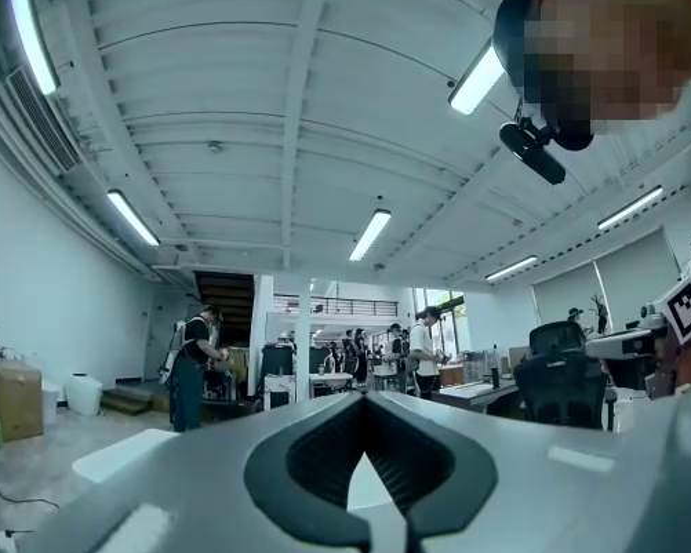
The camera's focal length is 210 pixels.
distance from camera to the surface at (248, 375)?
Its depth is about 341.1 cm.
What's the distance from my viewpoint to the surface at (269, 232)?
318.1 cm, roughly.
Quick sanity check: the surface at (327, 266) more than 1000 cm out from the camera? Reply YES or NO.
NO
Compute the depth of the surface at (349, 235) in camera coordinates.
Roughly 328.7 cm from the viewpoint.
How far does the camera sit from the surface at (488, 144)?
Roughly 161.0 cm from the viewpoint.
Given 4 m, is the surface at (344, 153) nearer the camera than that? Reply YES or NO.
YES
